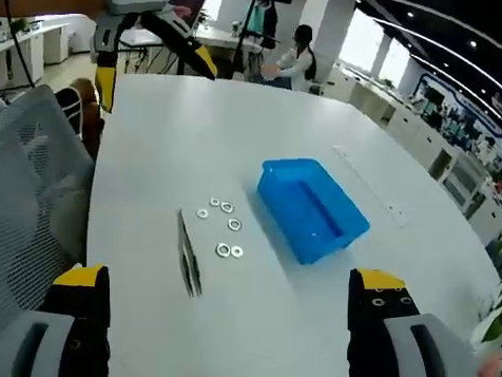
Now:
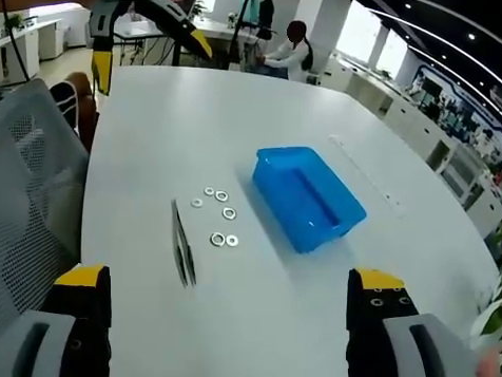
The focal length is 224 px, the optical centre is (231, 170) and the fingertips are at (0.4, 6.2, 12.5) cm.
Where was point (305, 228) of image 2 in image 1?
[309, 240]
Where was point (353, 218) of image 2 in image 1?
[357, 229]
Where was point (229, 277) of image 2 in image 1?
[234, 287]
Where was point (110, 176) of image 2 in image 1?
[115, 185]
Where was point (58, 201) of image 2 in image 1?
[62, 206]
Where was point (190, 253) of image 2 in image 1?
[196, 263]
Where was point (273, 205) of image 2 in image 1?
[278, 216]
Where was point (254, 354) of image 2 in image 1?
[256, 363]
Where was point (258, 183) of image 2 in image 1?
[263, 194]
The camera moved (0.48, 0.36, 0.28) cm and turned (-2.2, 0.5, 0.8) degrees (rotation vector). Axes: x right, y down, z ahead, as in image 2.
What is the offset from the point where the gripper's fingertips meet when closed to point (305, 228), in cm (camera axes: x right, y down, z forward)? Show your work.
In image 1: (309, 240)
Lens distortion: small
With the camera's turn undone = (309, 240) rotated by (2.2, -0.5, -0.8) degrees = (307, 229)
Parallax in x = 307 - 305 = 2 px, too small to triangulate
Depth by eye ~ 26.6 cm
Right of the camera ~ 9.3 cm
Down from the camera ~ 7.3 cm
Offset = (right, down, depth) - fingertips = (9.3, 7.3, 26.6) - (0.4, 6.2, 12.5) = (8.9, 1.1, 14.1) cm
Between the fingers? no
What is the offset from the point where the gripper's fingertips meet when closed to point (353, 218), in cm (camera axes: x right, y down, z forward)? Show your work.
In image 1: (357, 229)
Lens distortion: too large to triangulate
Depth by eye ~ 31.3 cm
Right of the camera ~ 19.5 cm
Down from the camera ~ 7.5 cm
Offset = (right, down, depth) - fingertips = (19.5, 7.5, 31.3) - (0.4, 6.2, 12.5) = (19.1, 1.3, 18.8) cm
Between the fingers? no
